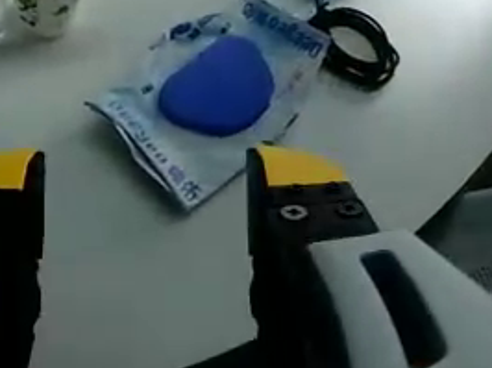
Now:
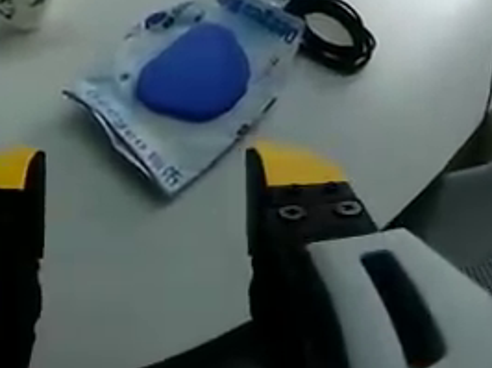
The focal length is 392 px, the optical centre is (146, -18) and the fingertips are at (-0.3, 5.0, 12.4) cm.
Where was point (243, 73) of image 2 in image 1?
[266, 87]
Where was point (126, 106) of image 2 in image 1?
[148, 118]
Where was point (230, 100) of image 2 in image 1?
[252, 115]
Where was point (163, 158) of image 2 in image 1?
[183, 172]
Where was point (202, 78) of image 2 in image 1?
[225, 91]
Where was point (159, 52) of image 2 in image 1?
[184, 64]
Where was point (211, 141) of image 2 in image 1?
[232, 156]
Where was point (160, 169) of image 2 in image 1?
[179, 184]
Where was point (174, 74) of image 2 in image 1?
[198, 87]
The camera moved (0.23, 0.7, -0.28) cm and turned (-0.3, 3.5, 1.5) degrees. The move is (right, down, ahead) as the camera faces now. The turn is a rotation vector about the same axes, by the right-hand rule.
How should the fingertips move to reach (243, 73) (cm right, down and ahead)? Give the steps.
Same point in image 1: (266, 87)
Lens distortion: small
Corrected for the turn = (266, 87) rotated by (0.3, -3.5, -1.5) degrees = (243, 80)
Shift in y = 80 - 73 = 7 px, too small to triangulate
Estimated depth ≈ 31.5 cm
Right of the camera ≈ 8.1 cm
Down from the camera ≈ 7.6 cm
From the fingertips = (right, down, depth) - fingertips = (8.1, 7.6, 31.5) - (-0.3, 5.0, 12.4) = (8.4, 2.6, 19.1) cm
Between the fingers? no
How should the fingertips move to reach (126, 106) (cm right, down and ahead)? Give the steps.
Same point in image 1: (148, 118)
Lens distortion: too large to triangulate
Estimated depth ≈ 27.4 cm
Right of the camera ≈ -1.5 cm
Down from the camera ≈ 9.0 cm
From the fingertips = (right, down, depth) - fingertips = (-1.5, 9.0, 27.4) - (-0.3, 5.0, 12.4) = (-1.2, 4.0, 15.0) cm
Between the fingers? no
